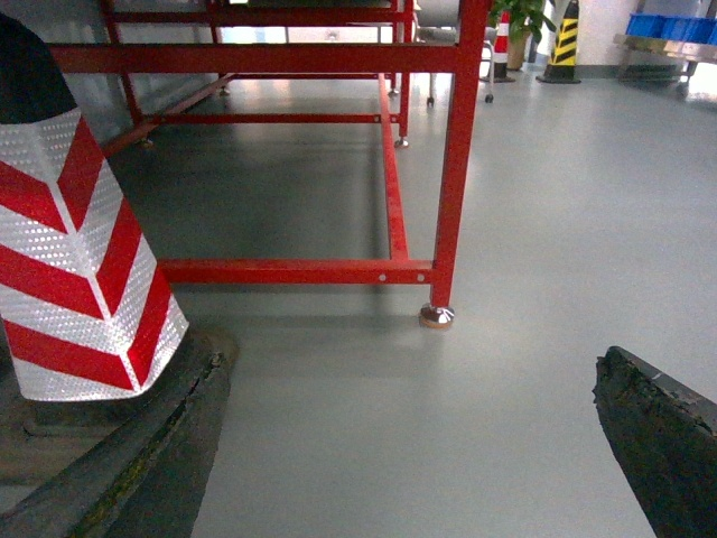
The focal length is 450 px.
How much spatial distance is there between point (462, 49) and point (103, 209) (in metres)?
0.598

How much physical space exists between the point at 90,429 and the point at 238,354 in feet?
0.953

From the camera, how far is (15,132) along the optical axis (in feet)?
1.735

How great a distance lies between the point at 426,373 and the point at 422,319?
15.4 cm

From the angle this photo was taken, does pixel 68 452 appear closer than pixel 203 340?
Yes

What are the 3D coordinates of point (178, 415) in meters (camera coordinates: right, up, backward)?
(-0.033, -0.023, -0.078)

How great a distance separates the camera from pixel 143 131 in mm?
1967

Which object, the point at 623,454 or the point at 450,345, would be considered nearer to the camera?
the point at 623,454

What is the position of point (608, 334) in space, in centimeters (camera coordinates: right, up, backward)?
(53.2, -12.1, -99.7)

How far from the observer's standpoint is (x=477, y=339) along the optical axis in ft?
3.240

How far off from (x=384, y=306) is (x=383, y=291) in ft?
0.198

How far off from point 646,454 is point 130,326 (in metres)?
0.731

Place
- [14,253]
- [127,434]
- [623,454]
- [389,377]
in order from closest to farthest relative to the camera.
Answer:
[127,434] → [623,454] → [14,253] → [389,377]

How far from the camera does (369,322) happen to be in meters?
1.036

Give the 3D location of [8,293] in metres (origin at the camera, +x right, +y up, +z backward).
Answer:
(-0.499, -0.018, -0.619)

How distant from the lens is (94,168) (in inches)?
24.60

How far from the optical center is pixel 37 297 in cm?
62.3

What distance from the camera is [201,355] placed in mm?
855

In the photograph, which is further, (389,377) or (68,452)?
(389,377)

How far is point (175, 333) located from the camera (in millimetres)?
807

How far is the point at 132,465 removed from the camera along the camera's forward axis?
0.067m

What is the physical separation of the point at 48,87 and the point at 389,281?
647 millimetres

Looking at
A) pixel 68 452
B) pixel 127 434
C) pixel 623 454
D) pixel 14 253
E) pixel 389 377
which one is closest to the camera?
pixel 127 434
